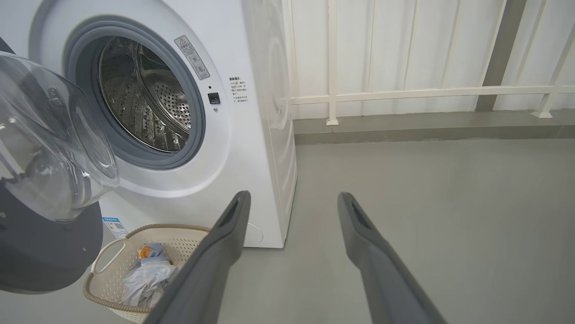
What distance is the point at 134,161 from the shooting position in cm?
53.9

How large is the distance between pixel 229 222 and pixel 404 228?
2.305ft

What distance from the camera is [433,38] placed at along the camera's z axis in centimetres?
102.9

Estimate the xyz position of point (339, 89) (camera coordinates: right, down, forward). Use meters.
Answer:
(0.283, -0.390, 1.208)

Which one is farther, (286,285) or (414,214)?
(414,214)

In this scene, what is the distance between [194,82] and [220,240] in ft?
1.439

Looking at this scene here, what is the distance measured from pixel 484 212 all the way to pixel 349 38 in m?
0.930

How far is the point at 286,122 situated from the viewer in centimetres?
73.3

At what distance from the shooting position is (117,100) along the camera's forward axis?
52.3 cm

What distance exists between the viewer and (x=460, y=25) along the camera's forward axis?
0.980m

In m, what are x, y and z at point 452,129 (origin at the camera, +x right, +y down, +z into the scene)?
(0.813, -0.152, 1.075)

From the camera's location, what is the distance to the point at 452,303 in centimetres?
46.4

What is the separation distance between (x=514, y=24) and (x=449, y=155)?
667 mm

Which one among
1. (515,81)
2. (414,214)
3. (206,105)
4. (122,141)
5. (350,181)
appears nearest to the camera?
(206,105)

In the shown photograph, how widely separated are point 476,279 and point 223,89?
0.710 meters

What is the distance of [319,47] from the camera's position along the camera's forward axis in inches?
44.57

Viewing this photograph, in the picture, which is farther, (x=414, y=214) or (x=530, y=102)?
(x=530, y=102)

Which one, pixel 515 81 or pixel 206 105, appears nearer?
pixel 206 105

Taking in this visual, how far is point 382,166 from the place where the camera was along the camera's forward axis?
0.968 metres

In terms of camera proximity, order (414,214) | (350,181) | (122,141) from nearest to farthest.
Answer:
(122,141) → (414,214) → (350,181)

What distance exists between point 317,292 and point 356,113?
3.495 feet

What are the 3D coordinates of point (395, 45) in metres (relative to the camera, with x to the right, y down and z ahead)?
(0.528, -0.565, 1.074)

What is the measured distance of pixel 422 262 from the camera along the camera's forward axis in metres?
0.556
